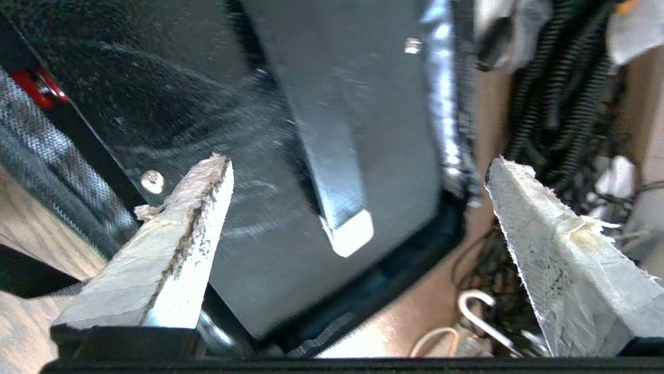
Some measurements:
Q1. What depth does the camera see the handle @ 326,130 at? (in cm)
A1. Roughly 16.6 centimetres.

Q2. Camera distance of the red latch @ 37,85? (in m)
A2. Looks like 0.105 metres.

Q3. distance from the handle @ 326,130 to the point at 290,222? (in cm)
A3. Roughly 5.6 centimetres in a straight line.

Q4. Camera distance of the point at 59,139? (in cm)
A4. Maybe 11.1 centimetres.

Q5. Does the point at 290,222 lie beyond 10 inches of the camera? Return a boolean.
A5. false

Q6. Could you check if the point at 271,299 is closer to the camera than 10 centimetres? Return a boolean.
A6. false

